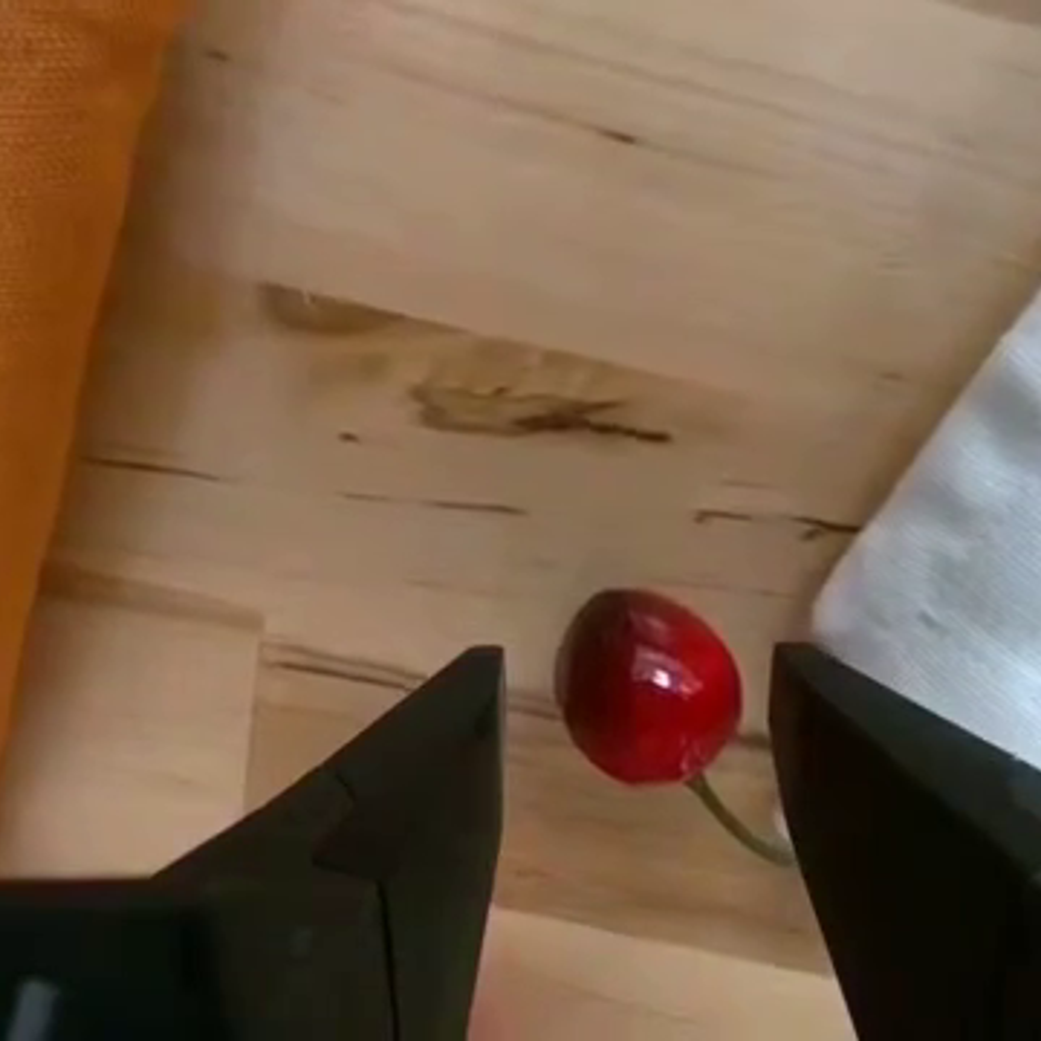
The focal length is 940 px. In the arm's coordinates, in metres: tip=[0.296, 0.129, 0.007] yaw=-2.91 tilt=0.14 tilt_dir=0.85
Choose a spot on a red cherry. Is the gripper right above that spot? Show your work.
Red cherry: pixel (649, 686)
Spot straight below the gripper: (655, 661)
Gap right in the image ≈ -0.001 m
Gap up in the image ≈ -0.003 m
Image right, in the arm's axes = (cos(yaw), sin(yaw)) = (cos(-2.91), sin(-2.91)) = (-0.973, -0.230)
Image up, in the arm's axes = (-sin(yaw), cos(yaw)) = (0.230, -0.973)
Move = gap right · image right + gap up · image up = -0.001 · (-0.973, -0.230) + (-0.003) · (0.230, -0.973) = (0.000, 0.003) m
Goal = tip + move = (0.296, 0.129) + (0.000, 0.003) = (0.296, 0.132) m
Length of the move = √(0.000² + 0.003²) = 0.003 m
Lined up (within 0.02 m)? 0.003 < 0.02, so yes
